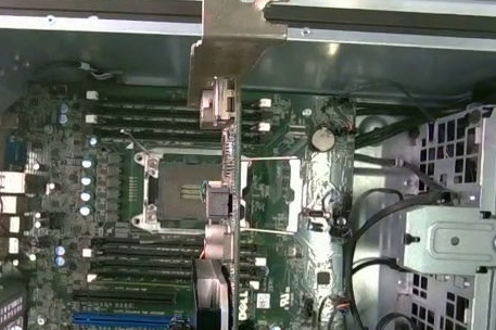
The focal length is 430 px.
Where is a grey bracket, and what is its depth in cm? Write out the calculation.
Pixel: (449, 240)
Endpoints: (464, 275), (466, 207)
Span in pixels = sqrt((466 - 464)**2 + (275 - 207)**2) = 68 px
Actual span ~ 4.9 cm
Distance = focal length * actual span / span in pixels = 430 * 4.9 / 68 = 31.0 cm
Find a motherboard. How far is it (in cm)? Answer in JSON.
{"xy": [116, 160], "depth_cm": 37.3}
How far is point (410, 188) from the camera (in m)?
0.39
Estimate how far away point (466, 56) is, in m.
0.25
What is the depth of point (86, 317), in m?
0.38
